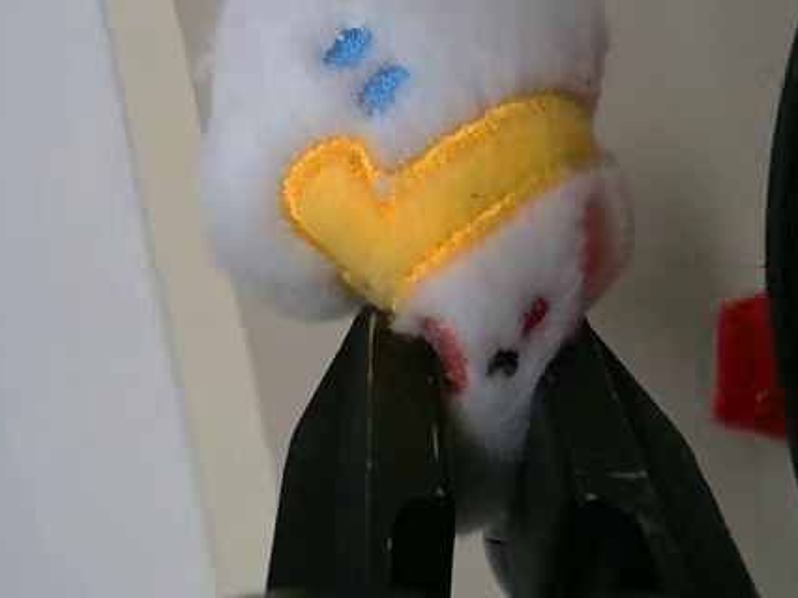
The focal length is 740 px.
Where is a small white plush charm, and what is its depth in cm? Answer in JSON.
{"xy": [405, 162], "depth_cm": 7.0}
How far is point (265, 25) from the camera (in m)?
0.075
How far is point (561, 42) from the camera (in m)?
0.074
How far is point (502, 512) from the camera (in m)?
0.073
